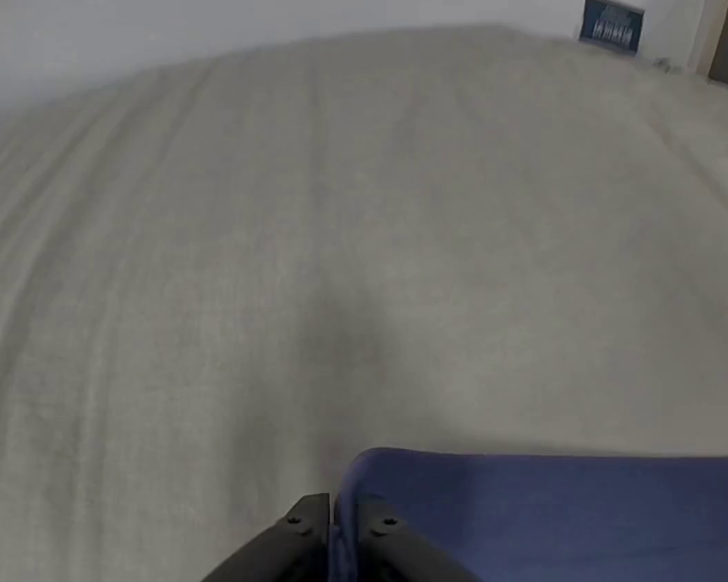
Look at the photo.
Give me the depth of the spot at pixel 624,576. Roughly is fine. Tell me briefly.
In camera coordinates, the spot at pixel 624,576 has a depth of 107 mm.

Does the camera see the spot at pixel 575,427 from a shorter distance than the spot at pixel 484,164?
Yes.

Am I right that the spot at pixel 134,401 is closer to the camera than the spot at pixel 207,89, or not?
Yes.

